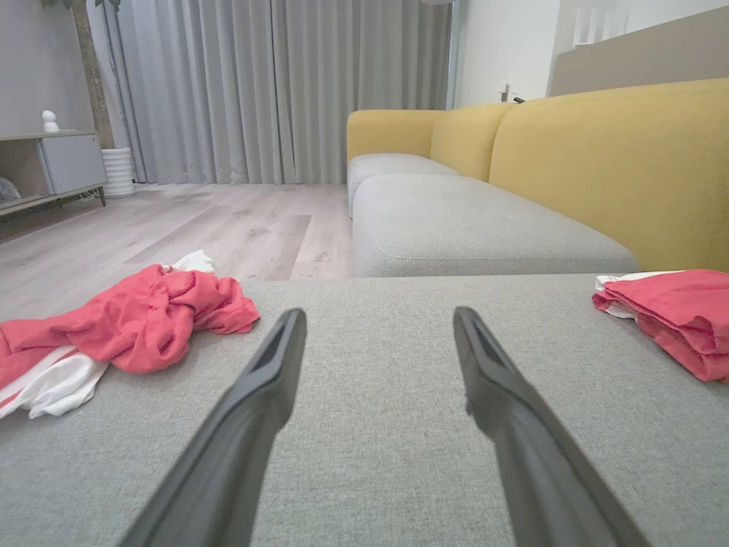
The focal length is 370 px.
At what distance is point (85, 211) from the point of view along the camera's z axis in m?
2.514

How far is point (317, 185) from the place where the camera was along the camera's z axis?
11.919 feet

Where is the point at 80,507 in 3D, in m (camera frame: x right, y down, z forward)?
(-0.151, 0.124, 0.189)

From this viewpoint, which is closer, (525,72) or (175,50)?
(525,72)

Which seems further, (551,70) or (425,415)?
(551,70)

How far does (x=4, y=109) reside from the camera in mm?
2225

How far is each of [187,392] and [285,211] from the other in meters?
2.401

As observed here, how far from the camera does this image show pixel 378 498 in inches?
7.48

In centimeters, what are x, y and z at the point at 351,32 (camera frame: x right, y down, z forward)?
(-10.8, -212.9, 332.5)

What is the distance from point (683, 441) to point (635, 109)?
35.15 inches

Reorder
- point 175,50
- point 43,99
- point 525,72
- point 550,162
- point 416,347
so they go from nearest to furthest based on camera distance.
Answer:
1. point 416,347
2. point 550,162
3. point 525,72
4. point 43,99
5. point 175,50

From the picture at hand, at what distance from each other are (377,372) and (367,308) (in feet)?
0.365

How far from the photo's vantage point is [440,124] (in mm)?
2559

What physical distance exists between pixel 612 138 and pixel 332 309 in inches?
35.23

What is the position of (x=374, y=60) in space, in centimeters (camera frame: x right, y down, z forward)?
(9.6, -193.2, 341.2)

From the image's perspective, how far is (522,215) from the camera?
0.872m

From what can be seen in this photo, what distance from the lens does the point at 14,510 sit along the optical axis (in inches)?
7.36

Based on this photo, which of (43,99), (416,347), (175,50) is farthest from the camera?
(175,50)

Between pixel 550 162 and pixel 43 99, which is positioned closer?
pixel 550 162

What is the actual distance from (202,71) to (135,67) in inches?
22.88

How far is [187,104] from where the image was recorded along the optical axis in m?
3.454

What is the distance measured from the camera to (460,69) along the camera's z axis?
308.2cm

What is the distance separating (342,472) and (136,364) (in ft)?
0.588
